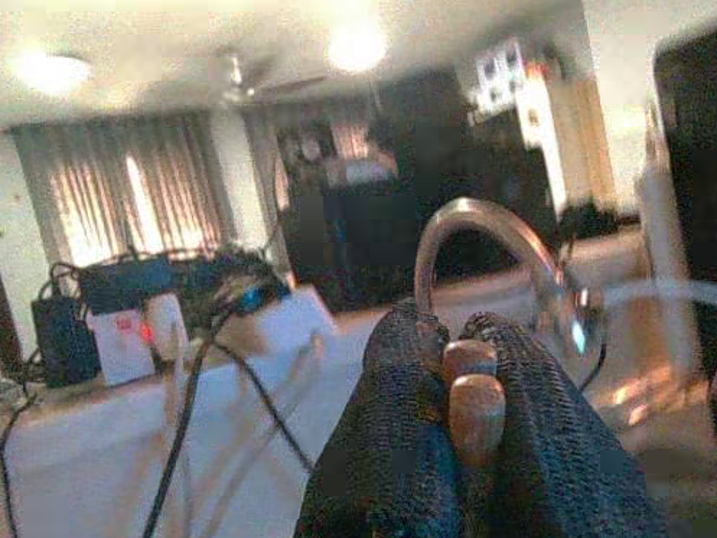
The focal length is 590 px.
lens-to-spot at (85, 447) distance ... 46.2 centimetres.
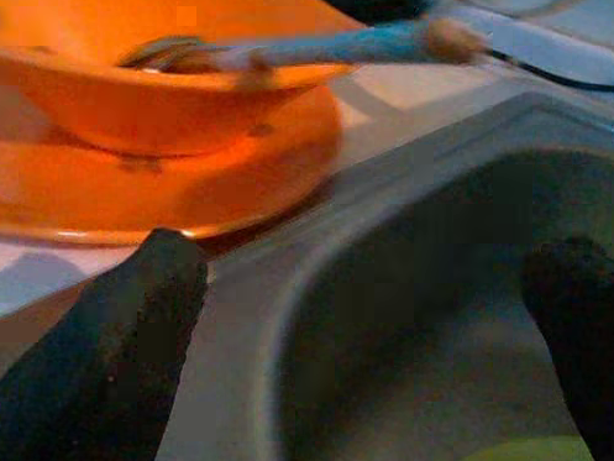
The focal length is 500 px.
lens-to-spot at (20, 372) distance ... 6.3 centimetres.
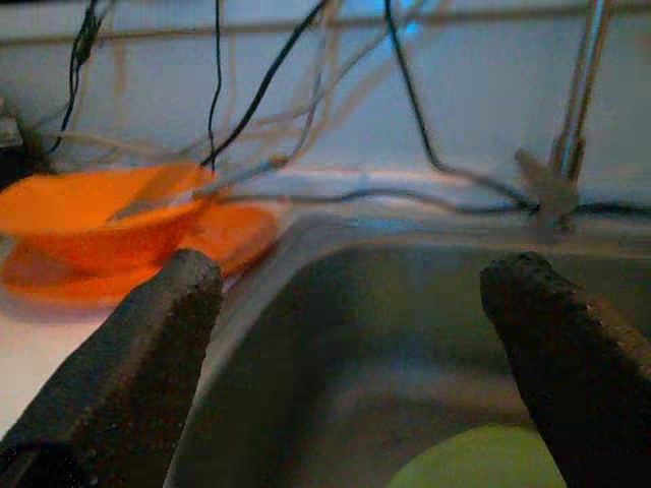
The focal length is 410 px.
lens-to-spot at (288, 122) distance ... 47.2 centimetres.
